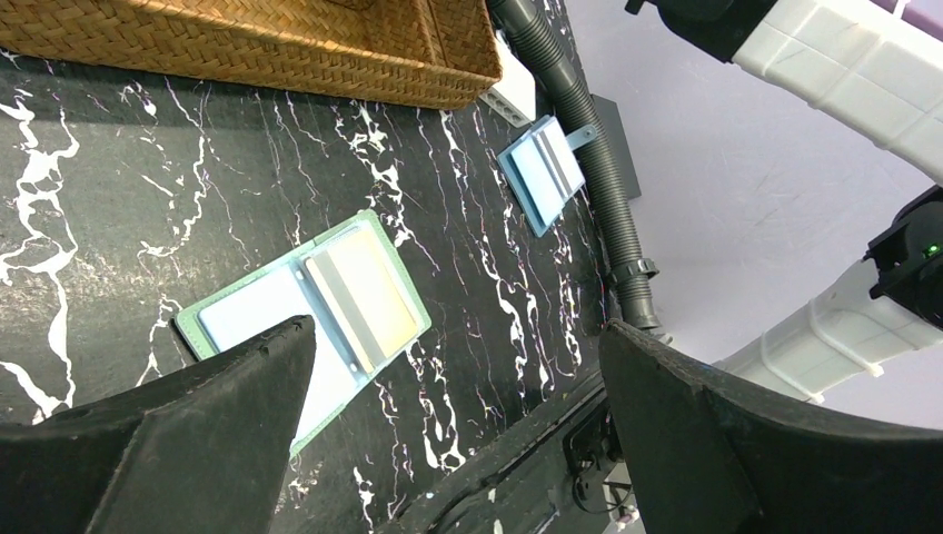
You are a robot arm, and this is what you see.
Can you tell me which way the gripper should slide sideways to line up with the woven brown basket at <278, 46>?
A: left
B: right
-> A
What's the sideways direction that gets the gripper in line with the flat teal-green card holder at <190, 327>?
A: right
B: left
-> B
Up or down in the image: which way must the woven brown basket at <278, 46> move to reach the flat teal-green card holder at <190, 327>?
A: up
B: down
-> B
Would the gripper's fingertips pass the flat teal-green card holder at <190, 327> on a forward move of 13 cm?
A: No
B: Yes
-> B
